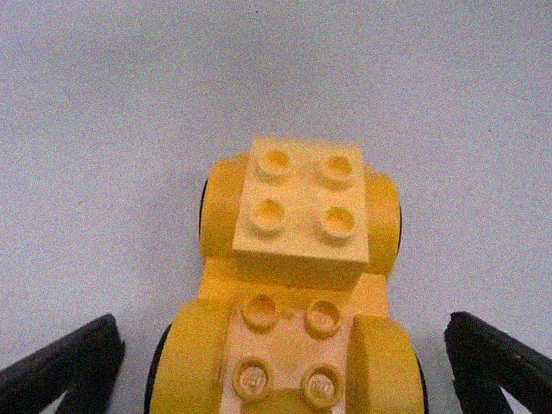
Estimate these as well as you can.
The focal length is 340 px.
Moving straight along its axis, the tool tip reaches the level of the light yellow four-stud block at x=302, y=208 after 0.3 inches.
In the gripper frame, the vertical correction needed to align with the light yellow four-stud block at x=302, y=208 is 1.4 inches up.
